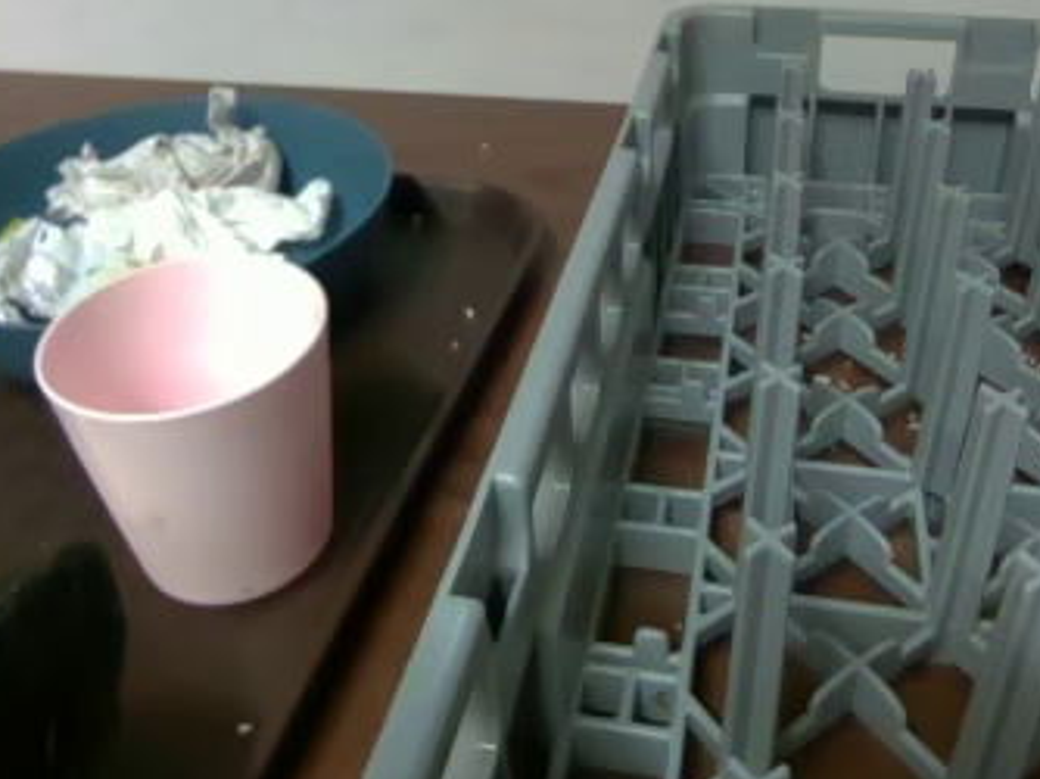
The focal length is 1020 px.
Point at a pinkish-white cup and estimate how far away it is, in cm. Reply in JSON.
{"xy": [182, 363], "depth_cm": 30.8}
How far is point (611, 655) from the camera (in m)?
0.265
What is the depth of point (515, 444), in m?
0.213
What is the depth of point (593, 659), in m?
0.264
